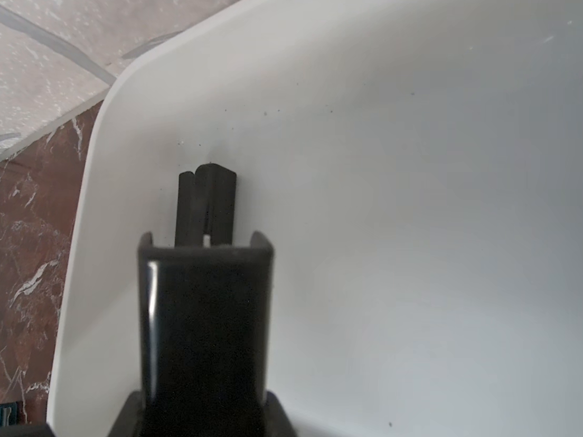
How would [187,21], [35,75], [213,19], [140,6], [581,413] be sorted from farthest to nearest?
[35,75], [187,21], [140,6], [213,19], [581,413]

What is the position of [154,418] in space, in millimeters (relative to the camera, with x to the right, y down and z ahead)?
(-28, 38, 69)

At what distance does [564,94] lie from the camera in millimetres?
170

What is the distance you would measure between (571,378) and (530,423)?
0.066 ft

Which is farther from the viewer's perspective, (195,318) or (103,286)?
(103,286)

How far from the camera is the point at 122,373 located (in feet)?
0.74

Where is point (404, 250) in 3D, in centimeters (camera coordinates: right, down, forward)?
(4.9, 1.3, 18.5)

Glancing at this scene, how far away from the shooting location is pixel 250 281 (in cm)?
6.8

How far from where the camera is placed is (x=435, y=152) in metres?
0.19

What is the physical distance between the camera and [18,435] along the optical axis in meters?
0.10

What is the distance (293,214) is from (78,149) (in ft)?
0.95

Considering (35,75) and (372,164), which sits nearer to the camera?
(372,164)

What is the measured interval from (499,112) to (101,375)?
9.91 inches

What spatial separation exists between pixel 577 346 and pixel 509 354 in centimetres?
1.9

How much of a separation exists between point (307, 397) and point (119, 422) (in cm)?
13.4

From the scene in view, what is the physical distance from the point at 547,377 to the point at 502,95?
0.10m

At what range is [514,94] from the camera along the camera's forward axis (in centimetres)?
17.7

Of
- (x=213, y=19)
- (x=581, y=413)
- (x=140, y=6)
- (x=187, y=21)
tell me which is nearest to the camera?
(x=581, y=413)

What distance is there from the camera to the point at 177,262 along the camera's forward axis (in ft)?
0.21

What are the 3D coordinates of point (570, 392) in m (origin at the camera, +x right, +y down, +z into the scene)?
(0.092, 0.056, 0.155)

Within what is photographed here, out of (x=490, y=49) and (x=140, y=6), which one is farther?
(x=140, y=6)

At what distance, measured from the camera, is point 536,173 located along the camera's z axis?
169mm

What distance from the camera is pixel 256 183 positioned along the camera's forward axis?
23.0cm
